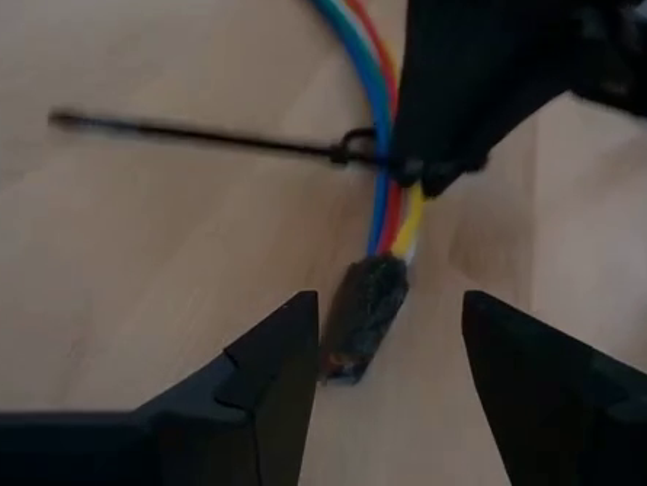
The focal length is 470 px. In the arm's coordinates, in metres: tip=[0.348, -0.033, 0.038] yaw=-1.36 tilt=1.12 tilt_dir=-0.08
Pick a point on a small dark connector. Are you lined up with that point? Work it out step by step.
Small dark connector: at (365, 320)
Where the gripper would land if it went straight down: (339, 354)
Error right in the image ≈ 0.006 m
Error up in the image ≈ 0.010 m
Image right, in the arm's axes = (cos(yaw), sin(yaw)) = (cos(-1.36), sin(-1.36)) = (0.209, -0.978)
Image up, in the arm's axes = (-sin(yaw), cos(yaw)) = (0.978, 0.209)
Move = error right × image right + error up × image up = 0.006 × (0.209, -0.978) + 0.010 × (0.978, 0.209) = (0.011, -0.004) m
Target = tip + move = (0.348, -0.033) + (0.011, -0.004) = (0.359, -0.037) m
Distance to move = √(0.011² + (-0.004)²) = 0.012 m
Lined up (within 0.02 m)? 0.012 < 0.02, so yes
